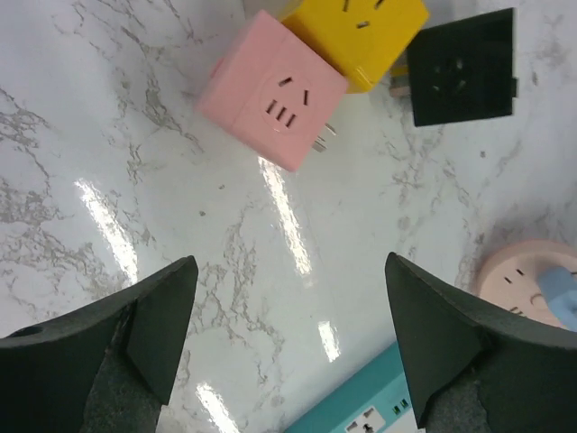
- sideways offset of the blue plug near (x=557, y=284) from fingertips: right 22.4 cm
